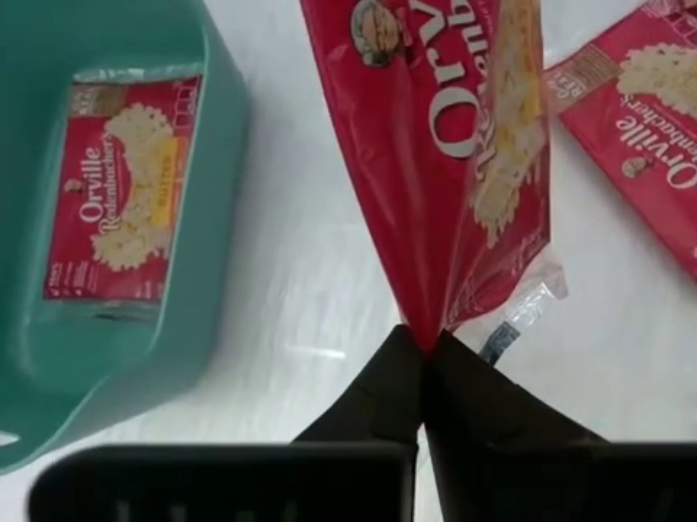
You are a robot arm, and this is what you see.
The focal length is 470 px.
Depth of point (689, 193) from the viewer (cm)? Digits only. 23.1
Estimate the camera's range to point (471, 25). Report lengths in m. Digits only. 0.089
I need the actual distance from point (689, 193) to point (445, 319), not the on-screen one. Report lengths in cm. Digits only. 21.6
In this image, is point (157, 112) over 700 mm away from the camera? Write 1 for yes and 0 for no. 0
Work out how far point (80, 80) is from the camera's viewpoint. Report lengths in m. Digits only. 0.353
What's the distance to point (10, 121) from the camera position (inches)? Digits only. 13.1
